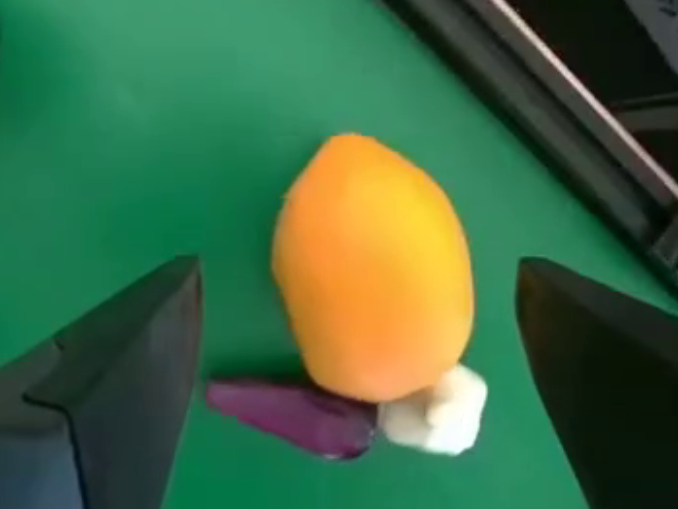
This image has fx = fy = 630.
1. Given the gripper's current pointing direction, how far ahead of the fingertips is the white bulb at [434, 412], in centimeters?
4.9 centimeters along the approach axis.
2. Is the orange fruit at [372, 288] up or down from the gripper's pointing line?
It's down in the gripper's frame.
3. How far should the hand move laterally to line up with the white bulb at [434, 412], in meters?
Should be 0.027 meters right.
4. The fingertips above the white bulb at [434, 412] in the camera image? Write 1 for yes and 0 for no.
1.
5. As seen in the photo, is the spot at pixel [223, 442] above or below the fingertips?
In the photo, the spot at pixel [223, 442] is below the fingertips.
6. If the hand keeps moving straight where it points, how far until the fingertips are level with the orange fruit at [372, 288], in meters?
0.043 meters ahead.
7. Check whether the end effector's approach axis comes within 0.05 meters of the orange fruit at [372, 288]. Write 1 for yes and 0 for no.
1
